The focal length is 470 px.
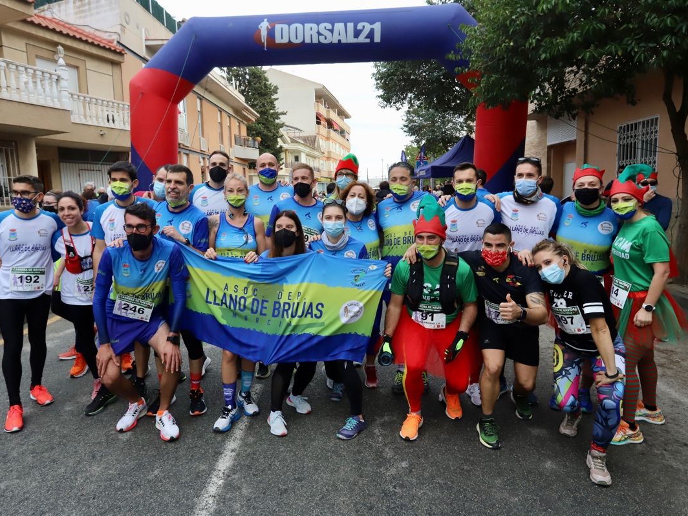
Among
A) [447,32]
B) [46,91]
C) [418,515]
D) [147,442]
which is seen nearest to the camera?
[418,515]

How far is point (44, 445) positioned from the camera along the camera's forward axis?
3467 mm

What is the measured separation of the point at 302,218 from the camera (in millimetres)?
4711

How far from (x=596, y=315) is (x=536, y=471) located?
111cm

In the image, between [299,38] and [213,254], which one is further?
[299,38]

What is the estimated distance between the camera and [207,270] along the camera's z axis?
4023 mm

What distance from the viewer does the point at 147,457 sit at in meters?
3.31

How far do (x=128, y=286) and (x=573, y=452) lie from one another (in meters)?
3.53

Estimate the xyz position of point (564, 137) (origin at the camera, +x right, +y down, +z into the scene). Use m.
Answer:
(7.83, -4.30, 16.86)

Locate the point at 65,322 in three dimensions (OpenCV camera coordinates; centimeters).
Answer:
(-423, 99, 703)

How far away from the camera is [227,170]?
17.5ft

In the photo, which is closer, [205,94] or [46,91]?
[46,91]

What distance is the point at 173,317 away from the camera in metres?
3.75

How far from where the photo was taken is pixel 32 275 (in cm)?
398

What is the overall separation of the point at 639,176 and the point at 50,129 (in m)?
13.3

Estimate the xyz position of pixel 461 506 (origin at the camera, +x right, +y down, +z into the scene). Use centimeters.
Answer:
(69, 147, 279)

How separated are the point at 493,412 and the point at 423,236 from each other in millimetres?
1558

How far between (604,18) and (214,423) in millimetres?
6956

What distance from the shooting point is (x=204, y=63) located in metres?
9.05

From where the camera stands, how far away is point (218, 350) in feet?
18.8

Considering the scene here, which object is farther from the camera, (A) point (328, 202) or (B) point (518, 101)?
(B) point (518, 101)

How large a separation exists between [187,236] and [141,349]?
1.09 m

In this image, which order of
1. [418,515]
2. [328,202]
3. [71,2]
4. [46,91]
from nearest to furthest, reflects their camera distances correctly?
[418,515] → [328,202] → [46,91] → [71,2]
